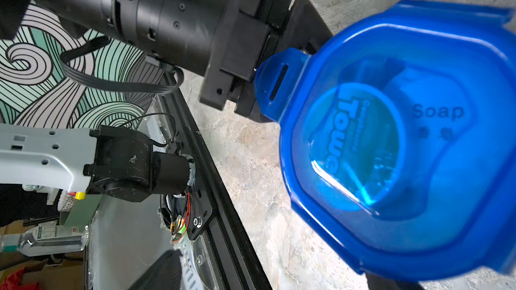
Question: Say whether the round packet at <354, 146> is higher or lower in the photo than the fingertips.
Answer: Higher

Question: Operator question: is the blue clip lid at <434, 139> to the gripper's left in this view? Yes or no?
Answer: No

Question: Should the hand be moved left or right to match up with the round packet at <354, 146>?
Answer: Right

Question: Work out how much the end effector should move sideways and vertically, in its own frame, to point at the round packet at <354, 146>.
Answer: Right 0.032 m / up 0.043 m

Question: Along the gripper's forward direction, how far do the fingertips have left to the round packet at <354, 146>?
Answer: 0.013 m

